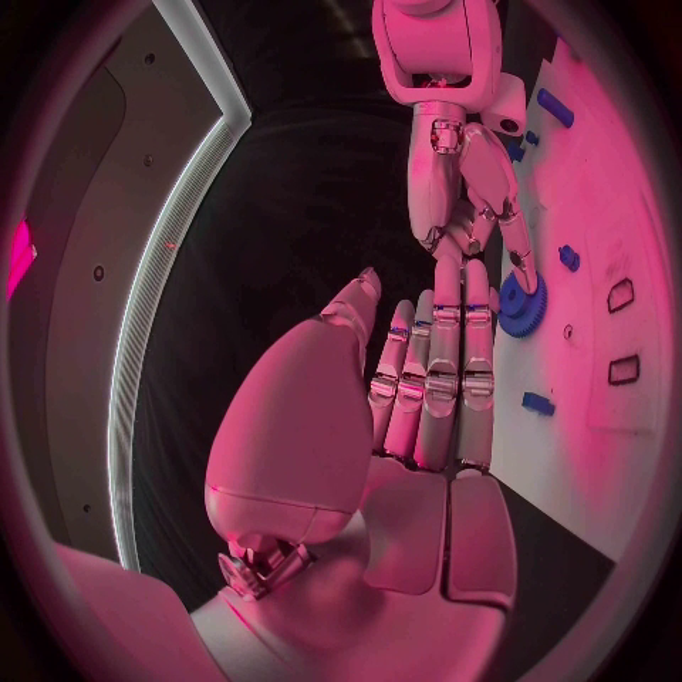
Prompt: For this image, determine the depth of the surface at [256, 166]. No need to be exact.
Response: ~85 cm

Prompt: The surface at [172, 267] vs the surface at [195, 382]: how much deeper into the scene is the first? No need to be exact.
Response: ~19 cm

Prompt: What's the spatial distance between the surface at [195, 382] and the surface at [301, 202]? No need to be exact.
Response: ~76 cm

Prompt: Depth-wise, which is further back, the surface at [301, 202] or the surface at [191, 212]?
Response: The surface at [191, 212]

